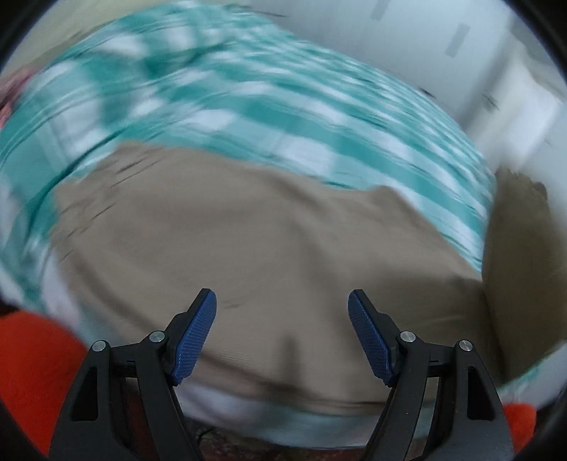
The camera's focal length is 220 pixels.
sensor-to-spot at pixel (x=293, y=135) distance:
328 millimetres
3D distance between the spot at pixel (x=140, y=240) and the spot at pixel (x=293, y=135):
280 millimetres
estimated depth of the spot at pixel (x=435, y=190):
360 millimetres
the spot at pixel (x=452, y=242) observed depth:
289 millimetres
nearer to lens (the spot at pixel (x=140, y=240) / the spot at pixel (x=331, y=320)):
The spot at pixel (x=140, y=240)
